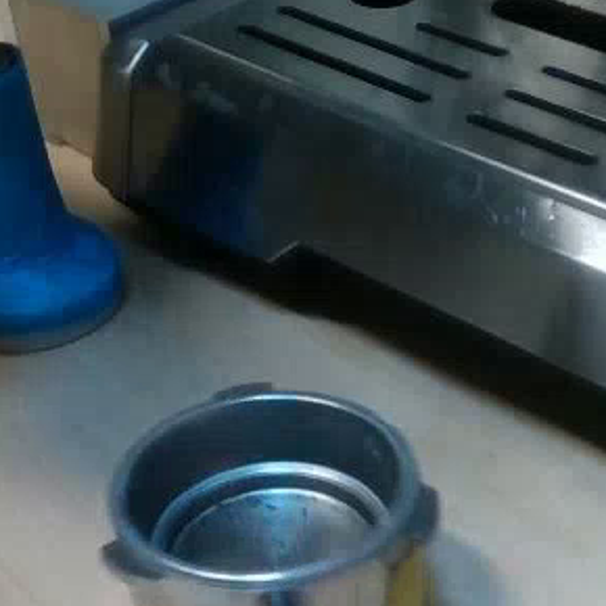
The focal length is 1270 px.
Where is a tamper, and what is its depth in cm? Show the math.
Position in the image: (9, 197)
Edges: (15, 46), (30, 351)
Size in pixels = sqrt((30 - 15)^2 + (351 - 46)^2) = 305 px
Physical size ≈ 7.6 cm
Depth = focal length * physical size / size in pixels = 1270 * 7.6 / 305 = 31.6 cm
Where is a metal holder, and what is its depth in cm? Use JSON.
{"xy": [264, 531], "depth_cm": 26.7}
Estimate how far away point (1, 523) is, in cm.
29.5
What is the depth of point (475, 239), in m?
0.29
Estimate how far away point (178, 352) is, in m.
0.34
